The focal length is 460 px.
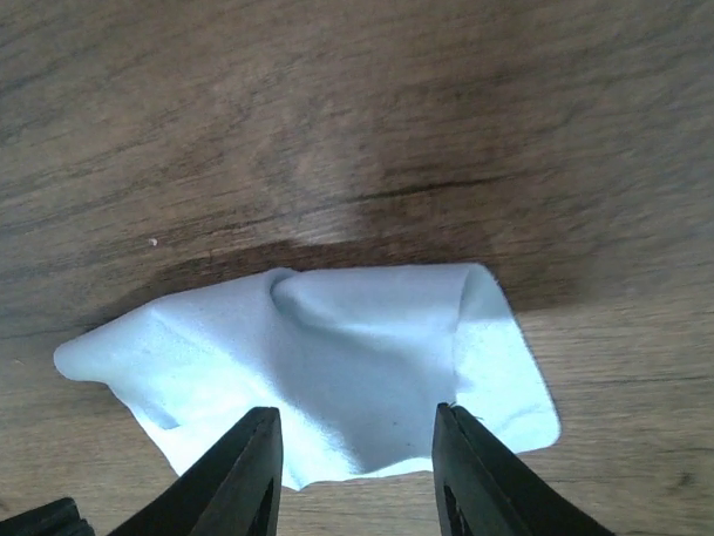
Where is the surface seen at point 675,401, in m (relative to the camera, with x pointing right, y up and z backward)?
(0.079, -0.033, -0.113)

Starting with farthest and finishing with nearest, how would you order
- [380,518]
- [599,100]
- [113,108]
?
[380,518] > [113,108] > [599,100]

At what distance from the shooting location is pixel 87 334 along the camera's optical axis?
0.14 m

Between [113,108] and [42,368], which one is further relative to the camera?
[42,368]

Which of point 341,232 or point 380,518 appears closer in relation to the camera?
point 341,232

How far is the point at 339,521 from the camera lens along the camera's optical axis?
6.60 inches

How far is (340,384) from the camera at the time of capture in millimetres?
112

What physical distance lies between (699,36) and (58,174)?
15.0 centimetres

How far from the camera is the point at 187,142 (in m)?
0.11

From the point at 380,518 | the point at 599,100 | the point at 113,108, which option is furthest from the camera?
the point at 380,518

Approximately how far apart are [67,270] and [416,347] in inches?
4.36

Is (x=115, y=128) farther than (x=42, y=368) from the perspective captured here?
No

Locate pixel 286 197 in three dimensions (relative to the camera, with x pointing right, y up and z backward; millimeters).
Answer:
(-17, 17, -112)

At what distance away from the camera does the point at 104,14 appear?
10.1 cm

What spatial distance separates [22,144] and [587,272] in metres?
0.15

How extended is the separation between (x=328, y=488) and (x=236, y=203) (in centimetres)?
10.6

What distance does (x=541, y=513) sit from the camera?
0.06 m

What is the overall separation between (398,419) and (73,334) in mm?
115

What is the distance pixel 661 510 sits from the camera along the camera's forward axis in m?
0.13

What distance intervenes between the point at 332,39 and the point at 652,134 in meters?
0.07

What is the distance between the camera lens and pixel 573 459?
12.9 cm

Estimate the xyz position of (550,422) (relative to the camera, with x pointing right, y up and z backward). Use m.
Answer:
(0.052, -0.042, -0.123)

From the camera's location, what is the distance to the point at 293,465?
6.11 inches
